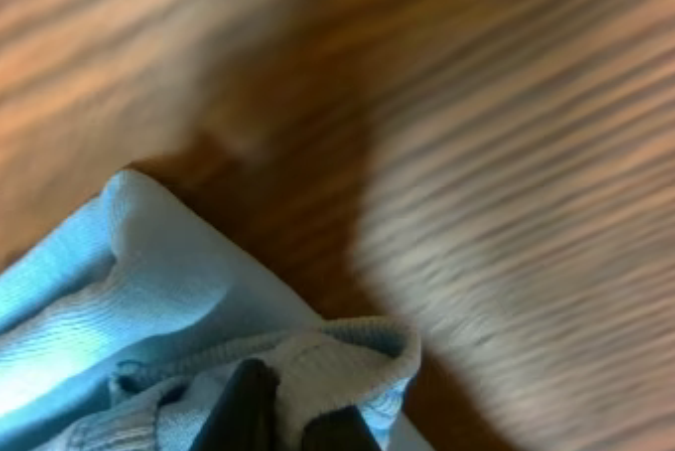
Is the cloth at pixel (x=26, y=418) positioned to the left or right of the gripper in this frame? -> left
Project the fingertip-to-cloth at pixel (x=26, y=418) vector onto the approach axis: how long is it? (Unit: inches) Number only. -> 0.9
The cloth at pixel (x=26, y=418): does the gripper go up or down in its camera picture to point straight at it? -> down
